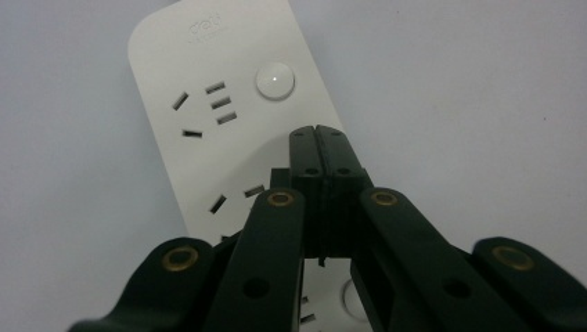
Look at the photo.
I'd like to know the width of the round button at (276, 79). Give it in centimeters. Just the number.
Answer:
1.5
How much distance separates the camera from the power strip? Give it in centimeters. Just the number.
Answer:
11.8
